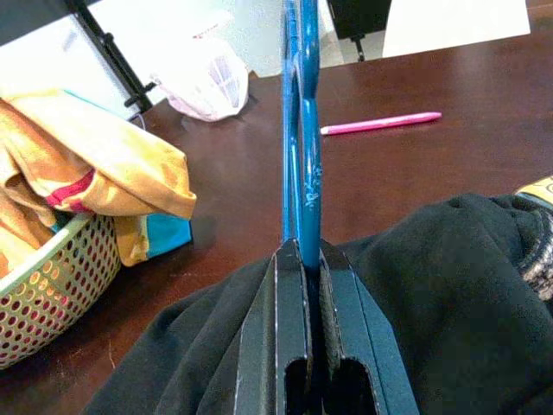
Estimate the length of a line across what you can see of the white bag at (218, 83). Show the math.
Actual span ≈ 15.7 cm
Edge pixels: (185, 41), (239, 110)
Span in pixels = √((239 - 185)² + (110 - 41)²) = 88 px
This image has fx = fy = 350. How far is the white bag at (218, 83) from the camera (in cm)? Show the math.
Depth = focal length · actual span / span in pixels = 350 · 15.7 / 88 = 62.4 cm
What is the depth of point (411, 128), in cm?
38.5
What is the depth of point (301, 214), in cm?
9.0
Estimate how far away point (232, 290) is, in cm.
20.7
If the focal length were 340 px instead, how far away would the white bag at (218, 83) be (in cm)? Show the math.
Depth = focal length · actual span / span in pixels = 340 · 15.7 / 88 = 60.7 cm
